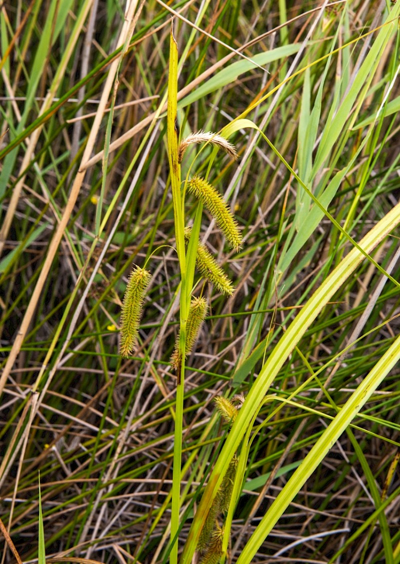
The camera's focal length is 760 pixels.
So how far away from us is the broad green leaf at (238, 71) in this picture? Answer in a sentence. It's about 0.423m away.
